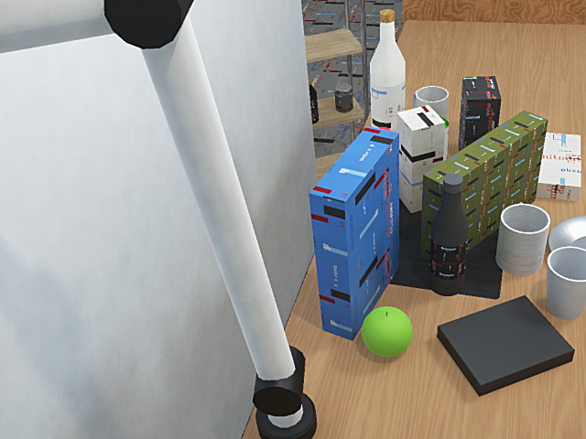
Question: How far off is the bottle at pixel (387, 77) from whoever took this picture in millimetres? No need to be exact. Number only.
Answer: 1454

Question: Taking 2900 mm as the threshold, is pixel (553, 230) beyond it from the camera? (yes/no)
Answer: no

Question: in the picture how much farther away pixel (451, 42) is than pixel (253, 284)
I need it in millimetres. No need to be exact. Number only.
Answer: 1136

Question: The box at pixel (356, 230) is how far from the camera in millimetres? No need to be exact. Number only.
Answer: 1010

